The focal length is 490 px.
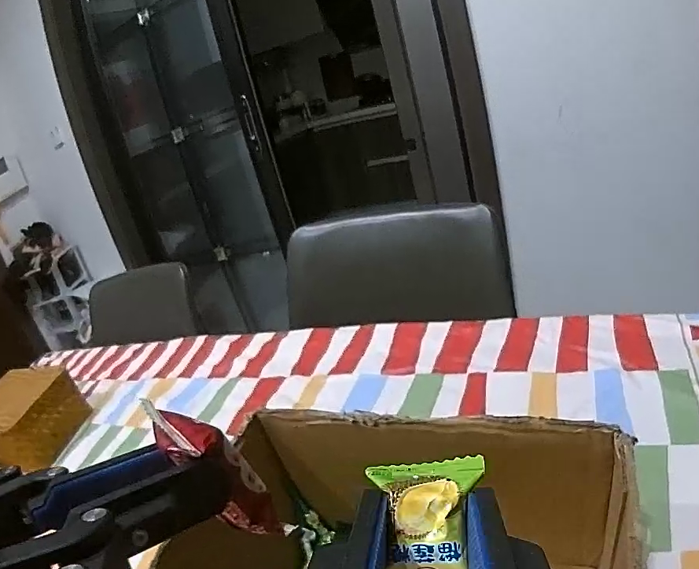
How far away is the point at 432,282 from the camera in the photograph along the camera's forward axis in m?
0.723

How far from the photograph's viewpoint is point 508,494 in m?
0.254

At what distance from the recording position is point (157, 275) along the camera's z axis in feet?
2.962

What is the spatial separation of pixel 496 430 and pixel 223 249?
1766 mm

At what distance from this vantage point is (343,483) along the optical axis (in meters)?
0.309

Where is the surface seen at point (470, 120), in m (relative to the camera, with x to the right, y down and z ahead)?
(0.301, -0.441, 1.205)

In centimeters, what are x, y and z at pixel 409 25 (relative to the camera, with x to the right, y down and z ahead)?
(14.6, -78.8, 130.8)

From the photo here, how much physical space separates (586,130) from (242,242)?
1.285 meters

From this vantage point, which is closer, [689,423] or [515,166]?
[689,423]

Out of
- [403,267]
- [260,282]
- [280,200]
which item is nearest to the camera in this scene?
[403,267]

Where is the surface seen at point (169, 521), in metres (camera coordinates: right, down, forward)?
(-0.053, 0.063, 0.117)

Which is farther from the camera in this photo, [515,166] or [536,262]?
[536,262]

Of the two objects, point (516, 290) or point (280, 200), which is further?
point (280, 200)

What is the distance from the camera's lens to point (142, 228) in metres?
1.994

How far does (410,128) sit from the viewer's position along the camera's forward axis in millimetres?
1531

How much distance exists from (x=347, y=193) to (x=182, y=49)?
2195 millimetres

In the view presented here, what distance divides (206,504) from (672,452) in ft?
1.253

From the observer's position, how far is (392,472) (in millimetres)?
117

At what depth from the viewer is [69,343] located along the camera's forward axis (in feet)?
6.686

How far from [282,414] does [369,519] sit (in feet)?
0.691

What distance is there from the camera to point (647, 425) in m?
0.366

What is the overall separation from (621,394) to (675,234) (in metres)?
0.967

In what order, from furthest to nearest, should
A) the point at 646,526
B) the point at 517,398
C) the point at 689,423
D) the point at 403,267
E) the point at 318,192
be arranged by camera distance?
1. the point at 318,192
2. the point at 403,267
3. the point at 517,398
4. the point at 689,423
5. the point at 646,526
